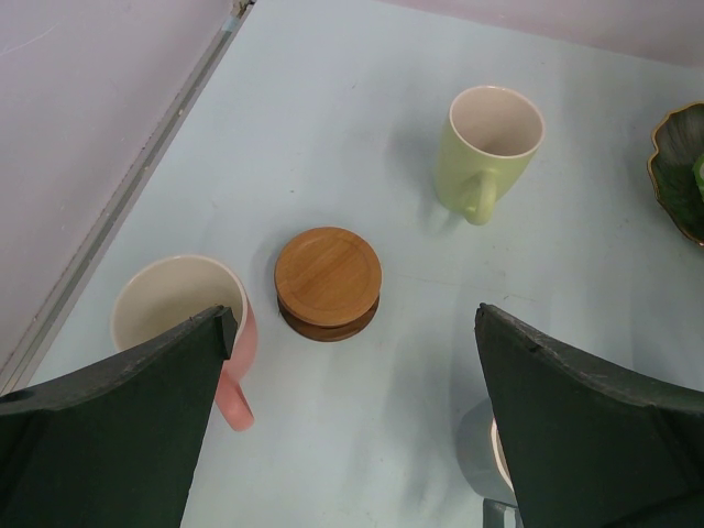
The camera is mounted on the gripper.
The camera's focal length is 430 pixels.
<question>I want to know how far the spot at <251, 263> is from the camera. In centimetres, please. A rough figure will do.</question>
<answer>approx. 40 centimetres</answer>
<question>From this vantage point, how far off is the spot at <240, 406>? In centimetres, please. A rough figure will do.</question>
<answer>approx. 26 centimetres</answer>
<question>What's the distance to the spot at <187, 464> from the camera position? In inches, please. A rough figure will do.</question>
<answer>approx. 5 inches</answer>
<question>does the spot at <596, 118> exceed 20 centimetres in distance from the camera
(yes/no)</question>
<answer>yes</answer>
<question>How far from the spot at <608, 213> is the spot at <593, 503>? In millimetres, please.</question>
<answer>approx. 437 millimetres</answer>
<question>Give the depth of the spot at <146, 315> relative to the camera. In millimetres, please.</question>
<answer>approx. 290 millimetres</answer>
